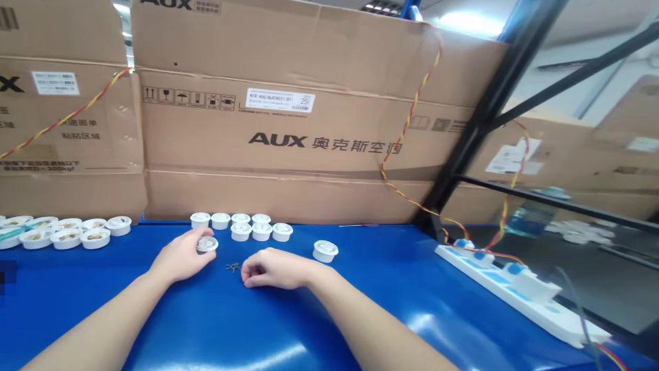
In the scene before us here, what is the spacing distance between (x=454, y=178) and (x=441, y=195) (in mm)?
79

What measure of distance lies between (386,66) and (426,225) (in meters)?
0.592

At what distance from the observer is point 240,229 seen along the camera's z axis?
0.479 metres

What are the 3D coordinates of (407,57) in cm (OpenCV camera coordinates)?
(15.1, -35.1, 50.4)

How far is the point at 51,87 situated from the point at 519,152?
1.155m

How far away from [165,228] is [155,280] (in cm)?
24.4

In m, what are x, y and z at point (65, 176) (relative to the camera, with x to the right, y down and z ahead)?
(-0.528, -0.016, 0.291)

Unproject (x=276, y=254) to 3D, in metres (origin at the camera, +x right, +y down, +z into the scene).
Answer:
(-0.090, 0.152, 0.369)

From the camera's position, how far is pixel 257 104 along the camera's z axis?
0.412 m

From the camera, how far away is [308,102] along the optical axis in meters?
0.455

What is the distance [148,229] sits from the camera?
428mm

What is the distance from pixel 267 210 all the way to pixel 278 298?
0.889 ft

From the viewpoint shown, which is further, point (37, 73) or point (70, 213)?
point (70, 213)

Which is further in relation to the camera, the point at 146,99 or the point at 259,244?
the point at 259,244

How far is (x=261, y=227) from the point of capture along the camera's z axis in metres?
0.509

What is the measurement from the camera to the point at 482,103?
0.676 metres

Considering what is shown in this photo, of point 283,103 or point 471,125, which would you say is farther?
point 471,125

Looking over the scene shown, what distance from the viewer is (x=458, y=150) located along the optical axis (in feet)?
2.390

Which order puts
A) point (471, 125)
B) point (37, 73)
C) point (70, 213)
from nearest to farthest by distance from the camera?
point (37, 73), point (70, 213), point (471, 125)

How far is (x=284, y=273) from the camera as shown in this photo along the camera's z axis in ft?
1.138

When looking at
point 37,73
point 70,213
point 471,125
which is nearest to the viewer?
point 37,73

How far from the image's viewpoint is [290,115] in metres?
0.454

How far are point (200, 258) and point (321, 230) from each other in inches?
15.52
